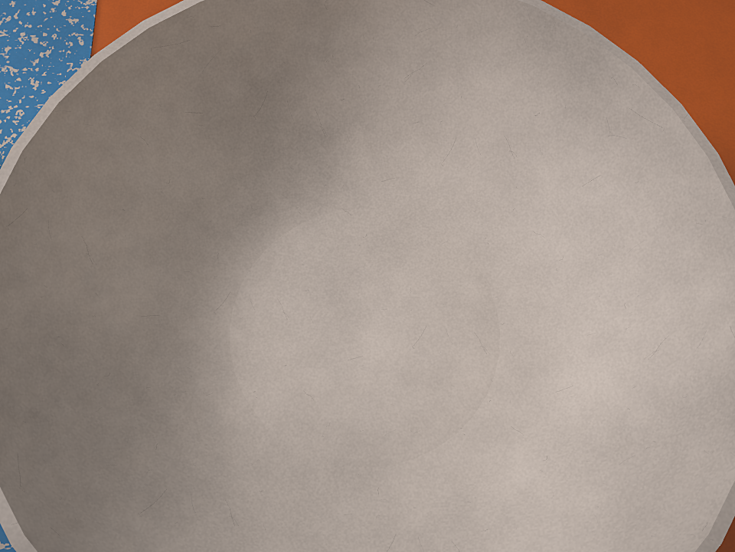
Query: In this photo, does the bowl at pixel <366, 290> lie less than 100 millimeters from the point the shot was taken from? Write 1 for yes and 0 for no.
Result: 0
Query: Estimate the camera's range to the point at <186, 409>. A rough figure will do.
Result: 203 millimeters
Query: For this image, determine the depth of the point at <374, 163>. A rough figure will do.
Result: 235 millimeters
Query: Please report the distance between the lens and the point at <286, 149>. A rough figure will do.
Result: 231 millimeters
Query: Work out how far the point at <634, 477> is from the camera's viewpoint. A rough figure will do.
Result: 180 millimeters
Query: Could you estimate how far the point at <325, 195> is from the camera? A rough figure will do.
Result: 232 millimeters
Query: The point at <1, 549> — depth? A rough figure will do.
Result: 195 millimeters
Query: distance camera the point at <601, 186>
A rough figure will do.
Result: 213 millimeters
